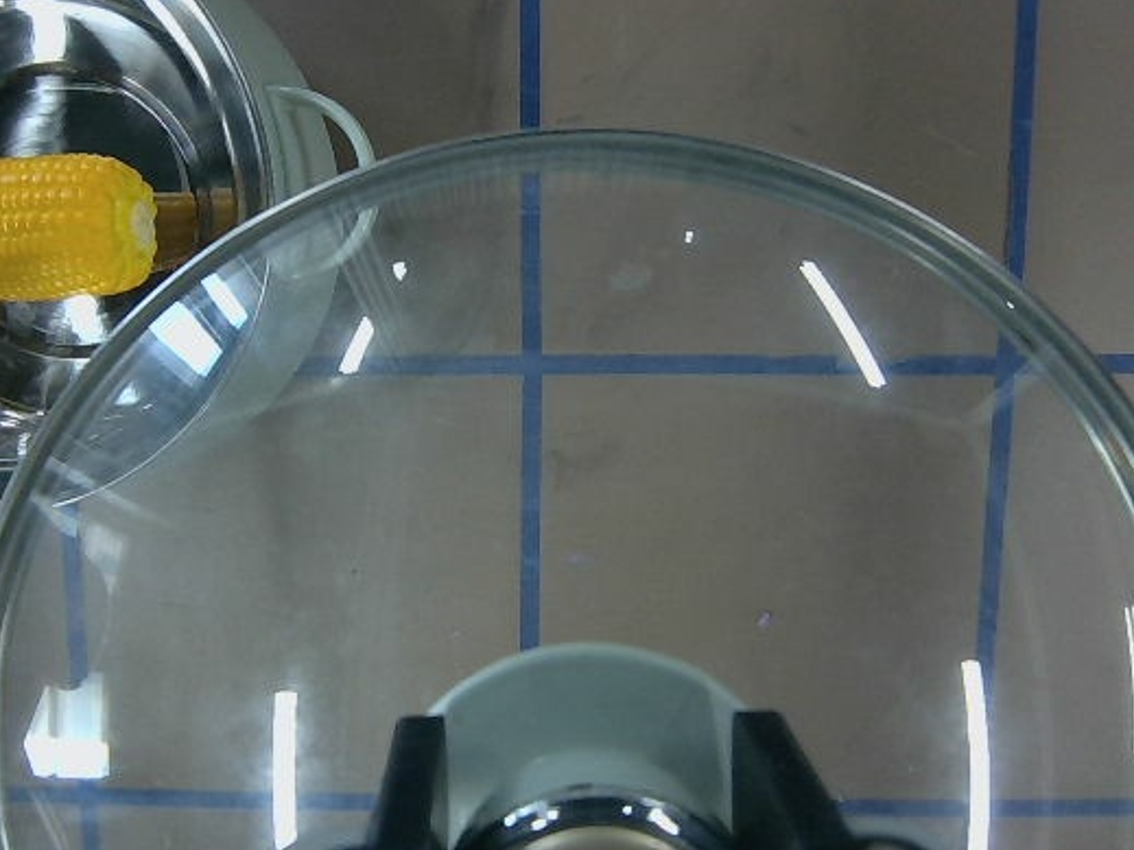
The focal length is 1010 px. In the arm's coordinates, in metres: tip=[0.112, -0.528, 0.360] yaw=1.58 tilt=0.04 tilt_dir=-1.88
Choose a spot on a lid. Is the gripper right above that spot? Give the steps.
Lid: pixel (674, 396)
Spot straight below the gripper: (588, 770)
Gap right in the image ≈ 0.054 m
Gap up in the image ≈ 0.030 m
Image right, in the arm's axes = (cos(yaw), sin(yaw)) = (cos(1.58), sin(1.58)) = (-0.009, 1.000)
Image up, in the arm's axes = (-sin(yaw), cos(yaw)) = (-1.000, -0.009)
Move = gap right × image right + gap up × image up = 0.054 × (-0.009, 1.000) + 0.030 × (-1.000, -0.009) = (-0.030, 0.054) m
Goal = tip + move = (0.112, -0.528) + (-0.030, 0.054) = (0.082, -0.474) m
Distance to move = √((-0.030)² + 0.054²) = 0.062 m
Lined up (within 0.02 m)? 0.062 ≥ 0.02, so no
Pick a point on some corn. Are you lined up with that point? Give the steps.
Corn: pixel (5, 228)
Spot straight below the gripper: (588, 770)
Gap right in the image ≈ -0.195 m
Gap up in the image ≈ 0.106 m
Image right, in the arm's axes = (cos(yaw), sin(yaw)) = (cos(1.58), sin(1.58)) = (-0.009, 1.000)
Image up, in the arm's axes = (-sin(yaw), cos(yaw)) = (-1.000, -0.009)
Move = gap right × image right + gap up × image up = -0.195 × (-0.009, 1.000) + 0.106 × (-1.000, -0.009) = (-0.104, -0.196) m
Goal = tip + move = (0.112, -0.528) + (-0.104, -0.196) = (0.008, -0.724) m
Distance to move = √((-0.104)² + (-0.196)²) = 0.222 m
Lined up (within 0.02 m)? 0.222 ≥ 0.02, so no
